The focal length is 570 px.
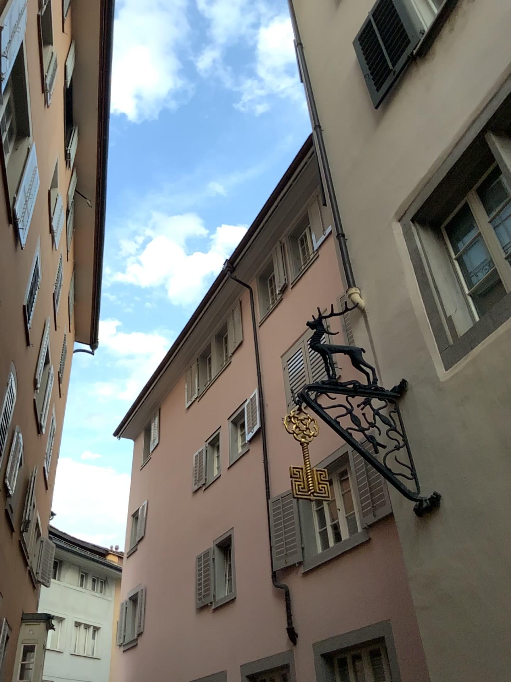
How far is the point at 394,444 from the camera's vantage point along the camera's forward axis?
434cm

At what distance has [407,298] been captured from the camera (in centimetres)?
444

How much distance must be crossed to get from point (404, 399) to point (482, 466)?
0.96 meters

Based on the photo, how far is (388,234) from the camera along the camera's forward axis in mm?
4906

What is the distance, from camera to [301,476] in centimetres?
374

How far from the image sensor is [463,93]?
165 inches

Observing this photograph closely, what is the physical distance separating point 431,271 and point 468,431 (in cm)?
132

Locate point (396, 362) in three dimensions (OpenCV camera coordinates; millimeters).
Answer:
(1113, 183, 4539)

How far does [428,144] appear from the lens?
4562 mm

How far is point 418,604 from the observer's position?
12.6 ft

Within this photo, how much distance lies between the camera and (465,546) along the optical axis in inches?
136

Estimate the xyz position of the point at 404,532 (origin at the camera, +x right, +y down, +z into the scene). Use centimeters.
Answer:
(107, 140, 414)

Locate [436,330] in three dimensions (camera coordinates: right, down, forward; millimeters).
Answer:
(1294, -64, 4105)

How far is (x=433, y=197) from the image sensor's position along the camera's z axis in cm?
445
